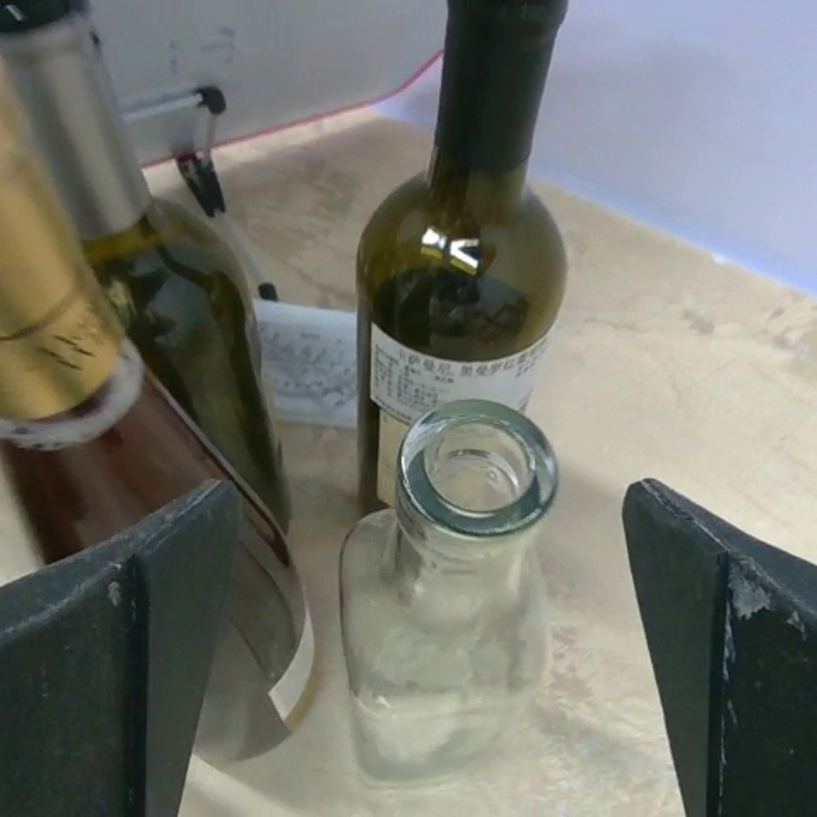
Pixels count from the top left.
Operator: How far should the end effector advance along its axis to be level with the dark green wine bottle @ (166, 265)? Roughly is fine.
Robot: 9 centimeters.
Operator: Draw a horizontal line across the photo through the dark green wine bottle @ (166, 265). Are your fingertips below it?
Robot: Yes.
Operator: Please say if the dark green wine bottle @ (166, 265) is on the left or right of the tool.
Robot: Left.
